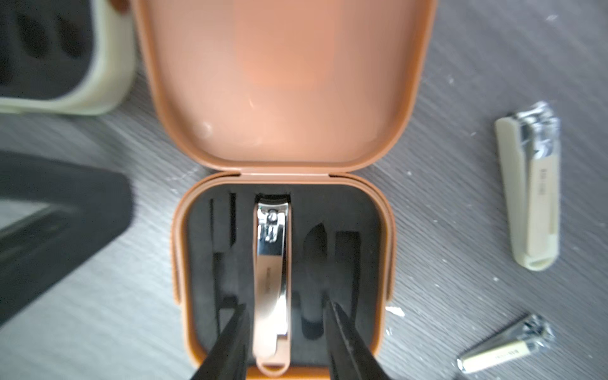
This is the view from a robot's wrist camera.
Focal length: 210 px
Which way should I jog the tool to line it up with the brown case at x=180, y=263, left or right?
A: right B: left
-> B
how to center the jaws on the brown clipper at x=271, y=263? left or right, up or down, how much
-> 1.2 centimeters to the left, 1.5 centimeters up
For alignment with the lid, what lateral step should the arm take?
-> 0.8 centimeters to the left
In this wrist-cam shot, should you move up or down to point straight at the lid?
A: up B: down
-> A
